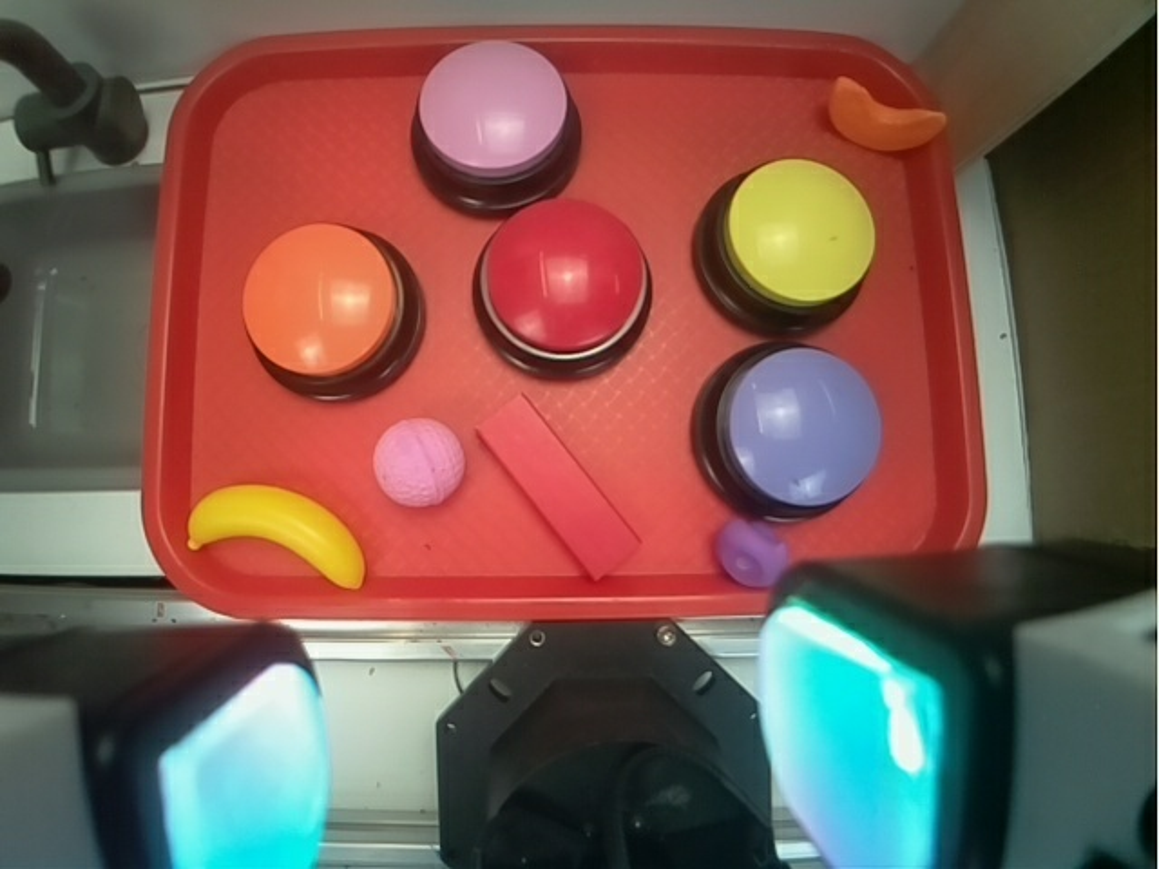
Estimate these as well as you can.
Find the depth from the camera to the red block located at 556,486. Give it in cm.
The depth is 28.1 centimetres.
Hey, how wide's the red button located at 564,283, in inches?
That'd be about 3.1 inches.
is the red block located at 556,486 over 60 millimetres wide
no
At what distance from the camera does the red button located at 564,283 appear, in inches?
Around 10.4 inches.
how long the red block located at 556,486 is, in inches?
Looks like 3.7 inches.
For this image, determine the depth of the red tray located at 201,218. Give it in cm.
I'd say 30.5 centimetres.
